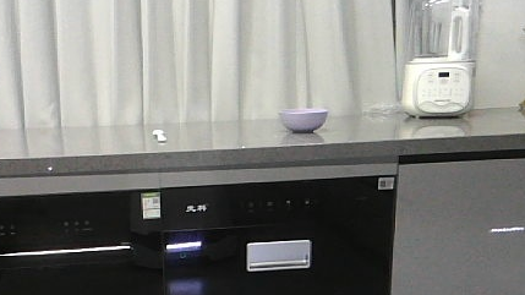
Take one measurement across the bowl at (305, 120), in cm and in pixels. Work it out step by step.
Actual size ≈ 11.2 cm
Edges: (282, 120), (324, 120)
Apparent size = 324 − 282 = 42 px
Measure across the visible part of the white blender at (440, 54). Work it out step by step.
Actual size ≈ 21.6 cm
Edges: (408, 53), (474, 57)
Apparent size = √((474 − 408)² + (57 − 53)²) = 66 px
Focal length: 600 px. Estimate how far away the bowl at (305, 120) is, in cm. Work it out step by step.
Distance from the camera = focal length × actual size / apparent size = 600 × 11.2 / 42 = 160.0 cm
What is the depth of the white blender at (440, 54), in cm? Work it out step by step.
Distance from the camera = focal length × actual size / apparent size = 600 × 21.6 / 66 = 196.4 cm
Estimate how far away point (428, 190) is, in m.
1.51
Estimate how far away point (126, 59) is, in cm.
195.7
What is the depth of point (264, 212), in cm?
148.4
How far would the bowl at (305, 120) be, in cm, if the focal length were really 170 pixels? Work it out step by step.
Distance from the camera = focal length × actual size / apparent size = 170 × 11.2 / 42 = 45.3 cm
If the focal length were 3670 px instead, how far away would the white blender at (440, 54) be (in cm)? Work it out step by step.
Distance from the camera = focal length × actual size / apparent size = 3670 × 21.6 / 66 = 1201.1 cm
